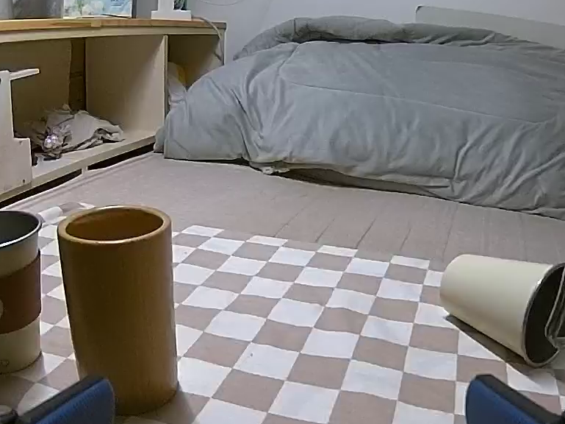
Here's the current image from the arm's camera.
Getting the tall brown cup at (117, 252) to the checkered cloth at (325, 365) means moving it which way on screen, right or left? Right.
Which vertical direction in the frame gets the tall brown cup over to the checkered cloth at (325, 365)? Down.
